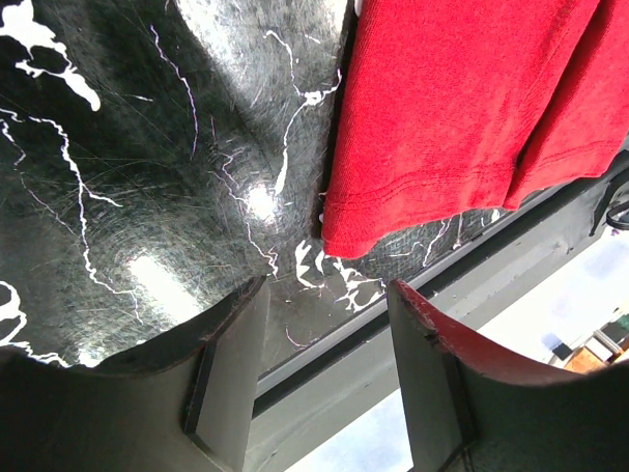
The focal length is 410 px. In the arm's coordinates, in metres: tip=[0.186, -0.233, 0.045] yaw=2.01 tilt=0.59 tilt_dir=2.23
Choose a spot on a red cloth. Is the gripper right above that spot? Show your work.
Red cloth: pixel (468, 71)
Where the gripper would land: (281, 231)
Offset right in the image ≈ 0.085 m
Offset up in the image ≈ 0.054 m
Image right, in the arm's axes = (cos(yaw), sin(yaw)) = (cos(2.01), sin(2.01)) = (-0.425, 0.905)
Image up, in the arm's axes = (-sin(yaw), cos(yaw)) = (-0.905, -0.425)
Move = offset right × image right + offset up × image up = 0.085 × (-0.425, 0.905) + 0.054 × (-0.905, -0.425) = (-0.085, 0.054) m
New position = tip + move = (0.186, -0.233) + (-0.085, 0.054) = (0.101, -0.179) m
Distance to move = √((-0.085)² + 0.054²) = 0.101 m
Lined up (within 0.02 m)? 0.101 ≥ 0.02, so no
